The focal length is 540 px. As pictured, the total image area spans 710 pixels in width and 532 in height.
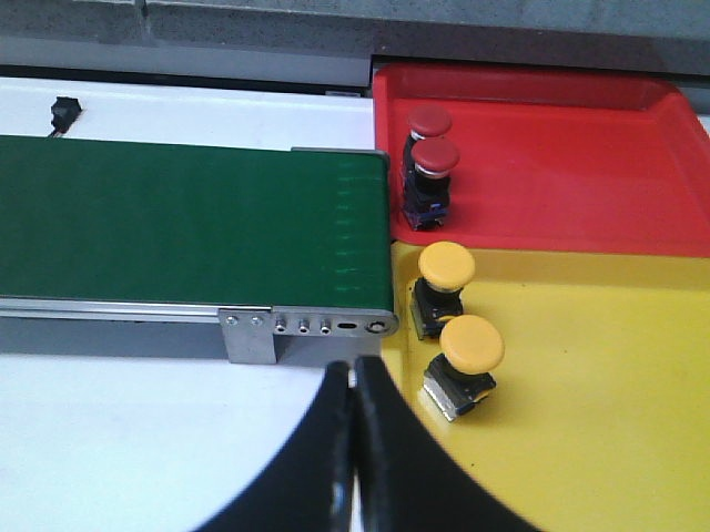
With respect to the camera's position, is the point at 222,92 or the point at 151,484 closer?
the point at 151,484

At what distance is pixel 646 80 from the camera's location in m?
0.568

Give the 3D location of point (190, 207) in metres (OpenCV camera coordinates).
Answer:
(-0.114, -0.032, 0.388)

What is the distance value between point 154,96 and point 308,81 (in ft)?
0.536

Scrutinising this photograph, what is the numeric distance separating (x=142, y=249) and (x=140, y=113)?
256mm

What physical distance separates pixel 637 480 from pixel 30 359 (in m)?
0.413

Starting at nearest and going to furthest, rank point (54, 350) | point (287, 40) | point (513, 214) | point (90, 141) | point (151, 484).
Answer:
point (151, 484) → point (54, 350) → point (90, 141) → point (513, 214) → point (287, 40)

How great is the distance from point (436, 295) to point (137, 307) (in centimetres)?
19.2

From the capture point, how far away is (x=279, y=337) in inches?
15.93

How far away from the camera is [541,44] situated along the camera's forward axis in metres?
0.533

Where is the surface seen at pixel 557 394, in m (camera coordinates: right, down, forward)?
(0.143, 0.098, 0.382)

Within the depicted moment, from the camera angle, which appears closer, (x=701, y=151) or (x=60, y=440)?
(x=60, y=440)

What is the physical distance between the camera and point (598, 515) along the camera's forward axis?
0.334 meters

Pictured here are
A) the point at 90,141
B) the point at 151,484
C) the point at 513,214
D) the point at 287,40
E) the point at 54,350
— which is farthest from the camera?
the point at 287,40

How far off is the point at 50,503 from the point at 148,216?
0.187 meters

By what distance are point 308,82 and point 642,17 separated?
0.341 meters

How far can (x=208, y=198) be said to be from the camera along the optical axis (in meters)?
0.394

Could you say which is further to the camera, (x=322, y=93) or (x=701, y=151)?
(x=322, y=93)

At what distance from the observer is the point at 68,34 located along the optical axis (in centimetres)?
54.6

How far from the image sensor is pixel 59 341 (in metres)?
0.397

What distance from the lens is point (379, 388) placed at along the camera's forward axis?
98mm

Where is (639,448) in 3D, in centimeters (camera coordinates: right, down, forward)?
(18.8, 12.8, 36.1)

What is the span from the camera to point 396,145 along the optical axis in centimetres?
53.6
